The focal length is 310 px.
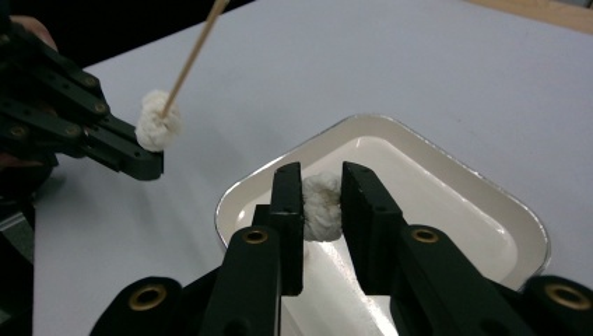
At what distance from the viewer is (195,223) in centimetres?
22.0

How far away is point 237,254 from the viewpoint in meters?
0.06

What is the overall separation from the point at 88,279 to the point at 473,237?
248 mm

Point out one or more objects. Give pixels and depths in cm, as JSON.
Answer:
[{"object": "white marshmallow", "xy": [319, 209], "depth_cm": 9.4}]

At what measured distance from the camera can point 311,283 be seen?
0.577 ft

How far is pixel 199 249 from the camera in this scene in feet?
0.67

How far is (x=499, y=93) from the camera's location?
0.26 m

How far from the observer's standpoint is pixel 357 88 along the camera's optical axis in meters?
0.29

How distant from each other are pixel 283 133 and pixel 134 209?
134 millimetres

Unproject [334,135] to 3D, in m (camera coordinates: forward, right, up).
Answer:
(0.235, 0.030, 0.025)

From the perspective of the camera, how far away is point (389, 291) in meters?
0.08

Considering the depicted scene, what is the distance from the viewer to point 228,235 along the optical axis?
196 millimetres

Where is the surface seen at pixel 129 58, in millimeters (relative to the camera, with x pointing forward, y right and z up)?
(415, -229, 151)

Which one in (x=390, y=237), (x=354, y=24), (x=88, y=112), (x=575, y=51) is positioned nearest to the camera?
(x=390, y=237)

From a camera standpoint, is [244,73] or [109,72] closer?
[244,73]

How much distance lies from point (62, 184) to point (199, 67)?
7.47 inches

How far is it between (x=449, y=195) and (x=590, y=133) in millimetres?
117

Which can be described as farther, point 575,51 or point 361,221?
point 575,51
